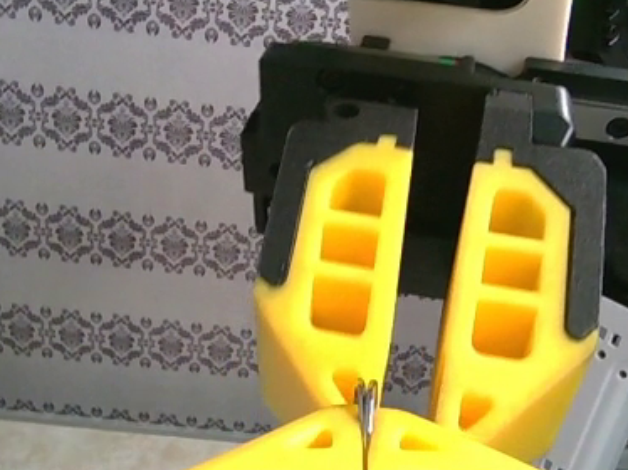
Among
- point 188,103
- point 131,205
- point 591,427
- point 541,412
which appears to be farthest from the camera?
point 131,205

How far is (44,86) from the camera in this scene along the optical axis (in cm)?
70.4

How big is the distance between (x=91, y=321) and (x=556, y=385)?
77.0 centimetres

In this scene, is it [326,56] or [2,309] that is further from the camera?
[2,309]

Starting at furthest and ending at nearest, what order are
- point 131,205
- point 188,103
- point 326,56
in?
point 131,205, point 188,103, point 326,56

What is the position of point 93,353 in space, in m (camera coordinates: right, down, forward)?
(-0.267, 0.143, 0.829)

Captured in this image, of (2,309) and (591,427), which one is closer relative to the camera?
(591,427)

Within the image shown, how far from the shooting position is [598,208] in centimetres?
12.5

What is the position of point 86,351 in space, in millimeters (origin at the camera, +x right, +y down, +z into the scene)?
(-275, 141, 830)

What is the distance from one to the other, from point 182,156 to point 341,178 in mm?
618

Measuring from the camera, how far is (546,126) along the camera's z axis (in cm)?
13.7

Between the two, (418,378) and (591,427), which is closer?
(591,427)

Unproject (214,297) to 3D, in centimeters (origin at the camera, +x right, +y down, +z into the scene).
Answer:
(-11.6, 7.3, 79.2)

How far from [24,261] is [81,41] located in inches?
10.55

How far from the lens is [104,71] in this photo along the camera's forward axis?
694 mm

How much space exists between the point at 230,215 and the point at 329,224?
0.632m

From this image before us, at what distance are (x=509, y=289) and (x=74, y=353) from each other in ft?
2.607

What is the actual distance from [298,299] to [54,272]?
0.734 m

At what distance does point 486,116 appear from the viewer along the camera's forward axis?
0.139 meters

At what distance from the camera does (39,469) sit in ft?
2.351

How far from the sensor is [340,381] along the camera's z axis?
0.112m

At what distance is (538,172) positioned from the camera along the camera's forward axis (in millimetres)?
130

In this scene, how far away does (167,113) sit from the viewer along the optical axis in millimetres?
709
